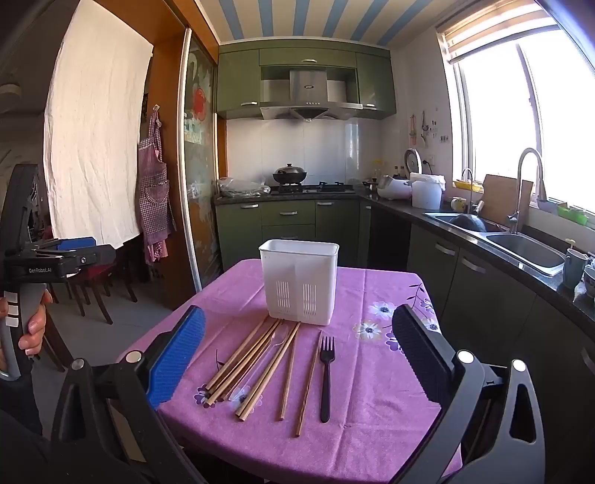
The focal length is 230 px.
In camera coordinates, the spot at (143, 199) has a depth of 1.196 m.
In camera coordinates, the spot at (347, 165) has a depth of 2.377 m.
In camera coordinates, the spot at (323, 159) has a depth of 2.346 m.
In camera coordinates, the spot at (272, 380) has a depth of 0.313 m.
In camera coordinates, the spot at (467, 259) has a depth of 0.671 m.
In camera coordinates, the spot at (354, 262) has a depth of 2.159 m.
